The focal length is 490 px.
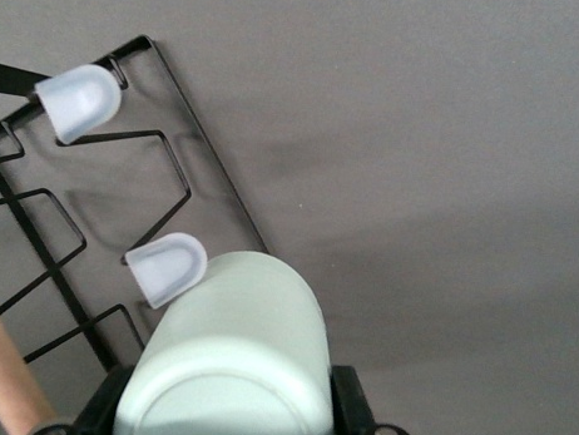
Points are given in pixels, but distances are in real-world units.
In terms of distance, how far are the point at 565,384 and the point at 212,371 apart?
1.028 feet

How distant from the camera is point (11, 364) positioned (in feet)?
0.45

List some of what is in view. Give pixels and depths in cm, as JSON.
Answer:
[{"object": "pale sage green plastic tumbler", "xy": [224, 414], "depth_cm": 11.2}]

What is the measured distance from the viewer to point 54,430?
11.4 cm

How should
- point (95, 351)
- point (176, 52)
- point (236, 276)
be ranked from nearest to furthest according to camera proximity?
point (236, 276)
point (176, 52)
point (95, 351)

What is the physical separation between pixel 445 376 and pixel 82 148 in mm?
281

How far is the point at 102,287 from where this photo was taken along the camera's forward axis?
1.016 feet

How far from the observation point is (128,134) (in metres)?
0.29

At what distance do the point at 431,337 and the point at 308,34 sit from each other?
209 mm

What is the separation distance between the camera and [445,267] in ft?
1.05

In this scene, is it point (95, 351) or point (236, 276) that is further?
point (95, 351)

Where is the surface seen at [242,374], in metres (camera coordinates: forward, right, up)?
(0.112, -0.011, -0.037)

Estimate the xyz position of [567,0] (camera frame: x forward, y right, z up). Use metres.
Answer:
(0.299, 0.164, 0.129)

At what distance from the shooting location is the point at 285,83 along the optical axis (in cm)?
29.7

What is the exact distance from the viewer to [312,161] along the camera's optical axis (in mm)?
305

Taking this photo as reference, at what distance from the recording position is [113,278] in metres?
0.31

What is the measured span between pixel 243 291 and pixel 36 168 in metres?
0.21

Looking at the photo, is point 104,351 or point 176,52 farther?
point 104,351
